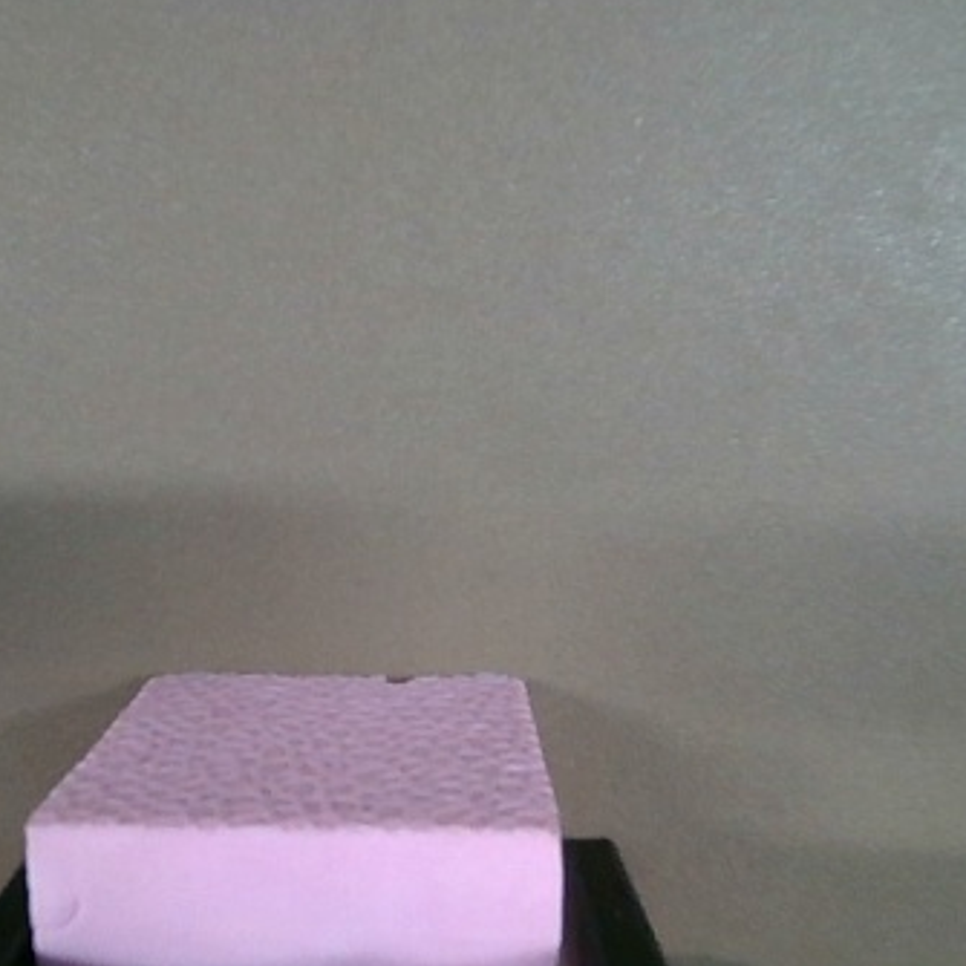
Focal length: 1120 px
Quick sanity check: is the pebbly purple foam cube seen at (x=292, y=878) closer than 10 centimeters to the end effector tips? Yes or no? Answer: Yes
